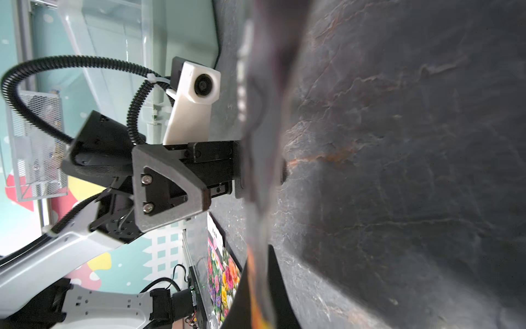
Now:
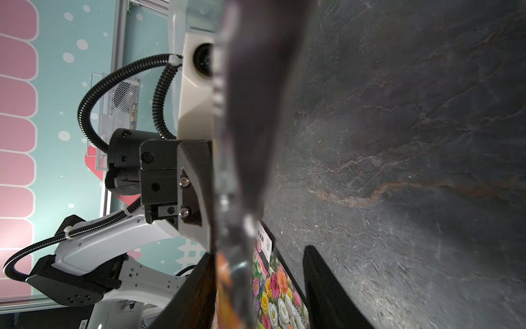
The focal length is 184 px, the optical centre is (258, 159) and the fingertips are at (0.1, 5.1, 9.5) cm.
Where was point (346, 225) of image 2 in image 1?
[268, 207]
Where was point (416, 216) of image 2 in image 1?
[307, 187]
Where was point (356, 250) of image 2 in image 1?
[276, 228]
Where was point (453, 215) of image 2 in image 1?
[326, 181]
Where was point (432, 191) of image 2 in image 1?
[313, 163]
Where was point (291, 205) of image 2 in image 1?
[232, 197]
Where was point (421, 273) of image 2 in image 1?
[314, 236]
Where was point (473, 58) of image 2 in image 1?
[325, 42]
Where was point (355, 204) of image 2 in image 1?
[272, 186]
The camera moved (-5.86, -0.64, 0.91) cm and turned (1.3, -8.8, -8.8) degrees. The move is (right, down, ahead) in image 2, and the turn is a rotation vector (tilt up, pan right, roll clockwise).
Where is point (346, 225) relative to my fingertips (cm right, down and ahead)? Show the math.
In image 1: (268, 207)
Lens distortion: small
Without the rotation = (268, 207) rotated by (-1.3, 8.8, 8.8) degrees = (289, 216)
Shift in x = 289 − 346 = -57 px
Pixels from centre = 289 − 258 = 31 px
Depth = (focal length × move right − pixels from centre × move ahead) / shift = (184 × (-5.86) − 31 × 0.91) / (-57) = (-1078.24 − 28.21) / (-57) = -1106.45 / (-57) = 19.4 cm
Right of the camera ≈ 9.4 cm
Down from the camera ≈ 6.5 cm
Offset = (right, down, depth) − fingertips = (9.4, 6.5, 19.4) − (0.1, 5.1, 9.5) = (9.3, 1.4, 9.9) cm
Would the fingertips close on that exact spot? no
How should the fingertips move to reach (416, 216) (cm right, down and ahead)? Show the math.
In image 1: (307, 187)
Lens distortion: small
Without the rotation = (307, 187) rotated by (-1.3, 8.8, 8.8) degrees = (333, 203)
Shift in x = 333 − 416 = -83 px
Pixels from centre = 333 − 258 = 75 px
Depth = (focal length × move right − pixels from centre × move ahead) / shift = (184 × (-5.86) − 75 × 0.91) / (-83) = (-1078.24 − 68.25) / (-83) = -1146.49 / (-83) = 13.8 cm
Right of the camera ≈ 11.9 cm
Down from the camera ≈ 4.0 cm
Offset = (right, down, depth) − fingertips = (11.9, 4.0, 13.8) − (0.1, 5.1, 9.5) = (11.8, -1.1, 4.3) cm
Would the fingertips close on that exact spot? no
